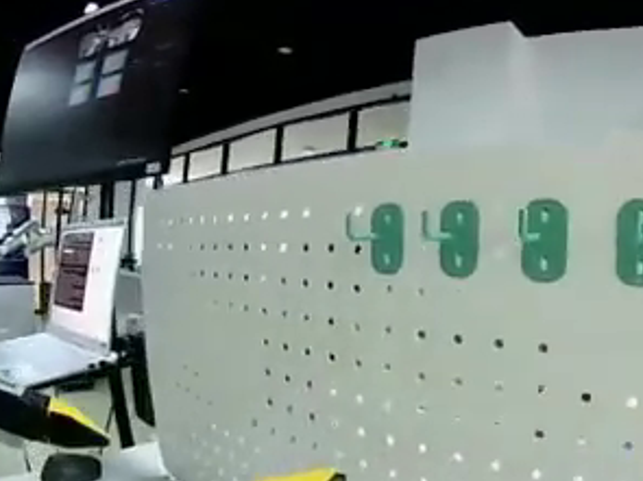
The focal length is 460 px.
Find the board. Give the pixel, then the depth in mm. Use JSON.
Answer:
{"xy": [513, 240], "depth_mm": 235}

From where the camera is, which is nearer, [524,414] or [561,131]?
[524,414]

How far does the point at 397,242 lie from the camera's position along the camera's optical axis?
0.289m

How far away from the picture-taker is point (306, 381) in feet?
1.143

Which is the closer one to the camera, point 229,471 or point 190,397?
point 229,471

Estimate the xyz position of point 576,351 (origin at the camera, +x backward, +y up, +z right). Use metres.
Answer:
(-0.208, -0.059, 0.130)

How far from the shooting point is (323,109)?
4399 millimetres

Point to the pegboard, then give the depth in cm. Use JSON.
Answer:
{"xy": [535, 384], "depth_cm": 22.3}

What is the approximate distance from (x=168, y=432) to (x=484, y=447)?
43.7 cm

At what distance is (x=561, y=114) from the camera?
7.984 feet

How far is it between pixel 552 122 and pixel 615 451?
8.907 feet

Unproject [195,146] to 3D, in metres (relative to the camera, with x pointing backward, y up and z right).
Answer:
(-5.889, 1.196, -1.738)

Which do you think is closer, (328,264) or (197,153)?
(328,264)

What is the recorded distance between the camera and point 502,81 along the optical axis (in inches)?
103.27

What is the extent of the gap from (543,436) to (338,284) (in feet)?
0.557

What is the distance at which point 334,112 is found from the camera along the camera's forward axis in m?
4.344

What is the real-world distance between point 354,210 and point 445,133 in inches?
107.14

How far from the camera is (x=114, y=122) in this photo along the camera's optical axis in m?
0.748

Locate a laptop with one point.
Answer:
(44, 338)

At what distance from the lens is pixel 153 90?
2.359 ft
